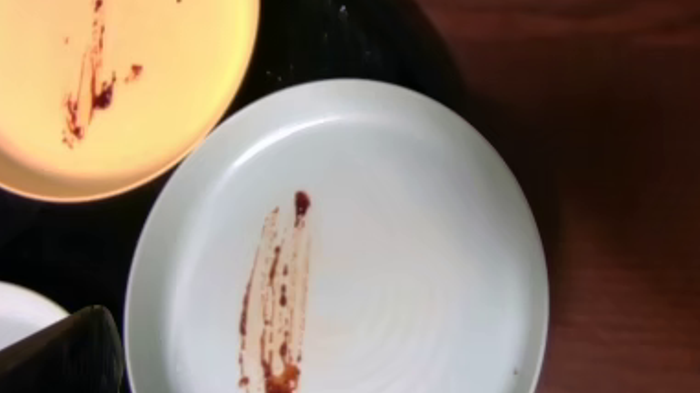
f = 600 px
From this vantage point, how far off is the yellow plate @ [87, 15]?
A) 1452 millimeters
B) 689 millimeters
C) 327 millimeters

C

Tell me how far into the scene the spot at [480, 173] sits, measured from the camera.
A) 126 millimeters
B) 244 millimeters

B

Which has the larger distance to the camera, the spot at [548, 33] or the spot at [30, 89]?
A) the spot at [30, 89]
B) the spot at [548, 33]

A

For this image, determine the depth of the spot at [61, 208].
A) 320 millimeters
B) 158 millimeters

A

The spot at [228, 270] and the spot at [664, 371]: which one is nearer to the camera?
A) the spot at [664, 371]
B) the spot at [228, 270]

A

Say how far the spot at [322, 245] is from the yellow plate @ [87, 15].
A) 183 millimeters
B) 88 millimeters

A

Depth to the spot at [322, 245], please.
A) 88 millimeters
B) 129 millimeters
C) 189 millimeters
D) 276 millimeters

D

